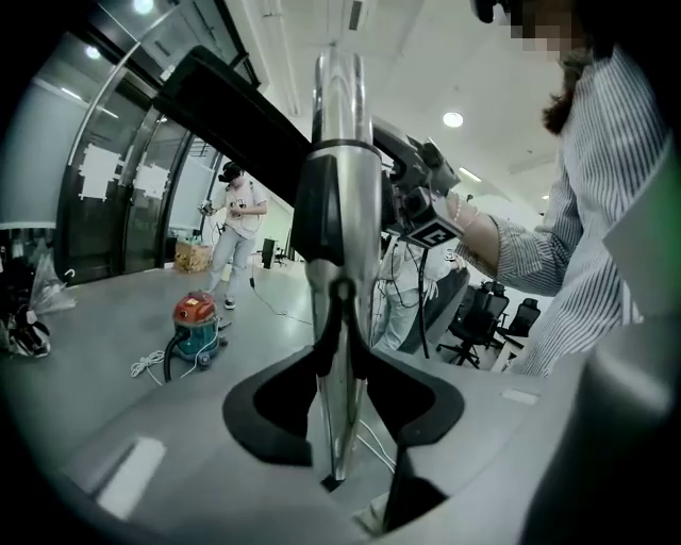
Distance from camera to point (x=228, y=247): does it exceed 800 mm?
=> yes
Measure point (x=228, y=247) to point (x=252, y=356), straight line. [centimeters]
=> roughly 118.9 cm
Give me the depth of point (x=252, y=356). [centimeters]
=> The camera is 111.2 cm from point (x=252, y=356).
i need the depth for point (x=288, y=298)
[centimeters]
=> 267.2 cm from the camera.
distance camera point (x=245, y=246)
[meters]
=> Depth: 1.699 m.
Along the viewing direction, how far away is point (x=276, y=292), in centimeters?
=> Maybe 279.4 cm.
